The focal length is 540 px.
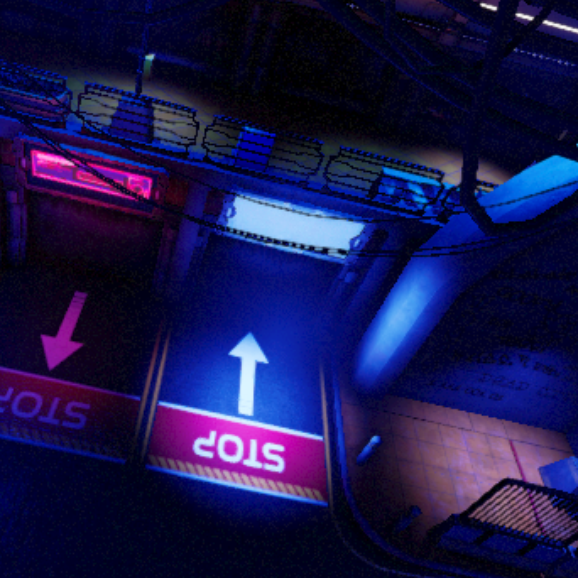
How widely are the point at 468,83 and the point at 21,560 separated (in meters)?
10.9

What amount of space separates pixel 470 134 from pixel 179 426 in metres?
11.6

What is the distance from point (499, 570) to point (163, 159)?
39.7 feet

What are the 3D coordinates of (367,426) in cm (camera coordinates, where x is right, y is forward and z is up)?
(194, 1480, -362)

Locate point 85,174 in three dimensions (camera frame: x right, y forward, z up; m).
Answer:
(-5.01, 12.58, 2.80)

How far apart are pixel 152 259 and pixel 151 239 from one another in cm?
75

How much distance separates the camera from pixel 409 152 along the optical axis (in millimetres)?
17776

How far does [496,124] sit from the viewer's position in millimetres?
7216

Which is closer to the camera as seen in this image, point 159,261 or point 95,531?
point 95,531

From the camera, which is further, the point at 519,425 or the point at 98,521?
the point at 519,425

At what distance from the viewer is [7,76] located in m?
12.1

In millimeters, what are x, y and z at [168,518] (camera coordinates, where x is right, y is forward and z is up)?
(-2641, 11356, -4905)

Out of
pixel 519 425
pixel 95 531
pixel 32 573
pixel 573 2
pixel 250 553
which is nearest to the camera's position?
pixel 573 2

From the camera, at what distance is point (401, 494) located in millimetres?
13634

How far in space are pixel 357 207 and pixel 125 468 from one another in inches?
325

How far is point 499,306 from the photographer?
13728 millimetres

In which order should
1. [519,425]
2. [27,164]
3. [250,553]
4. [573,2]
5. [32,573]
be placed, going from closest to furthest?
1. [573,2]
2. [32,573]
3. [250,553]
4. [27,164]
5. [519,425]

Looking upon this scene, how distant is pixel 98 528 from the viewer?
1068 centimetres

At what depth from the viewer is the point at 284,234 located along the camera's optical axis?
45.9ft

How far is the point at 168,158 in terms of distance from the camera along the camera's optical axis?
41.5ft

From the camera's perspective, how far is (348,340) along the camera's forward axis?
55.8ft

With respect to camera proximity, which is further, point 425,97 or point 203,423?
point 425,97

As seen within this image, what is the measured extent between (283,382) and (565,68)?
1233 cm
